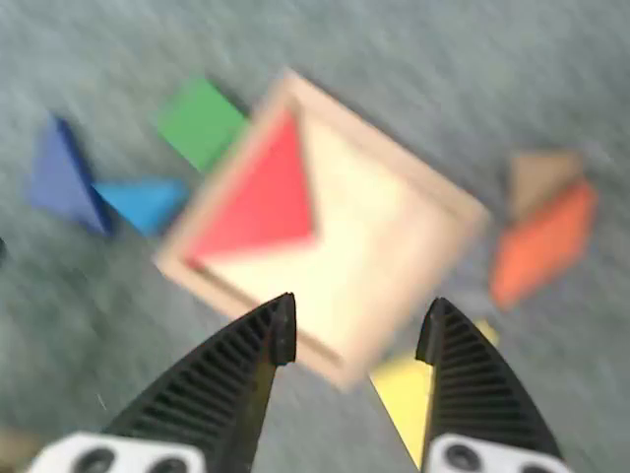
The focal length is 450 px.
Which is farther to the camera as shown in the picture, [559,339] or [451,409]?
[559,339]

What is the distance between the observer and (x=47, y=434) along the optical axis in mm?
265

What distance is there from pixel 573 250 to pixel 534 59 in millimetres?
99

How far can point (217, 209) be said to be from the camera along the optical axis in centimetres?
23.0

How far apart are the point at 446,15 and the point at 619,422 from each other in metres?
0.239

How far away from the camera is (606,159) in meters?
0.225

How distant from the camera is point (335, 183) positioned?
0.753ft

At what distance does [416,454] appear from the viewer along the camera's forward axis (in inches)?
9.84

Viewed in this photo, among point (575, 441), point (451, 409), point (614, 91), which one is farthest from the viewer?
point (575, 441)

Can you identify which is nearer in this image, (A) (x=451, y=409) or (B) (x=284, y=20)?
(A) (x=451, y=409)

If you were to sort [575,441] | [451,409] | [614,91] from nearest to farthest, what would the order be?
[451,409] < [614,91] < [575,441]

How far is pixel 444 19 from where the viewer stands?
219 millimetres

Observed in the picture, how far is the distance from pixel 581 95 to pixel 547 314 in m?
0.113

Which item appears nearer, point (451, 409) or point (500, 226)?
point (451, 409)

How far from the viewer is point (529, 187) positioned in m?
0.229

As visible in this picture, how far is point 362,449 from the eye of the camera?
10.14 inches

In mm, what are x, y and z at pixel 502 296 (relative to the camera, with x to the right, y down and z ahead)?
(102, 35, 238)

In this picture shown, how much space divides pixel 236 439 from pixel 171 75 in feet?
0.676

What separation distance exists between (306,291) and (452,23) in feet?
0.502

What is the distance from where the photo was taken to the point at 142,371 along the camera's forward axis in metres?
0.256

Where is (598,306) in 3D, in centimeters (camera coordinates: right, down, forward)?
(15.3, 4.0, 23.8)

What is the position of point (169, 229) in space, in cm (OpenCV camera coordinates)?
(-7.5, -0.1, 24.1)

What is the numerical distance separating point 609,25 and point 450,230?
12.4 cm
